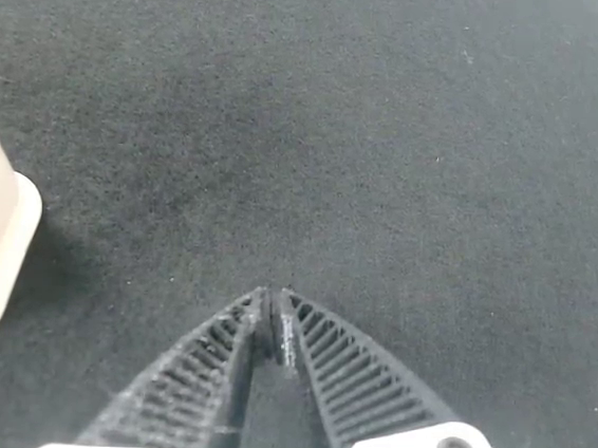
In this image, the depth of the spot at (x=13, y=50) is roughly 196 millimetres.
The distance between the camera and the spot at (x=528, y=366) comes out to 188 millimetres.
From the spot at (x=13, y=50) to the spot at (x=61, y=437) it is 150 millimetres.
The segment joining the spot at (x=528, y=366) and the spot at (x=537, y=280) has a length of 39 millimetres.
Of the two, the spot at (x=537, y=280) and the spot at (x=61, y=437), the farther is the spot at (x=537, y=280).
